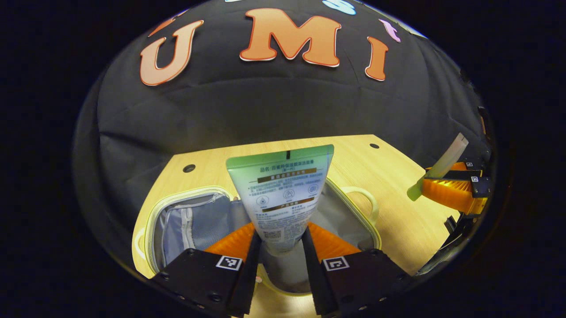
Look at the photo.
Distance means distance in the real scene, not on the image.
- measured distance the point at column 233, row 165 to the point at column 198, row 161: 60 cm
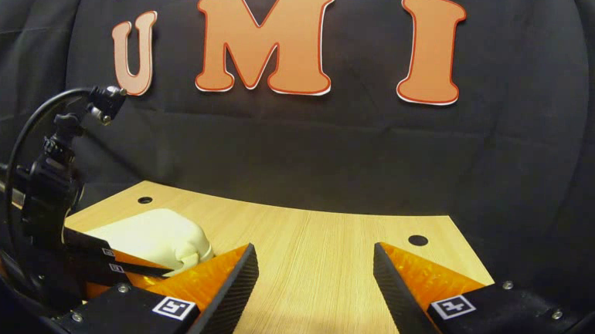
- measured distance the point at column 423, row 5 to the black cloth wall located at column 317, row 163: 52 cm
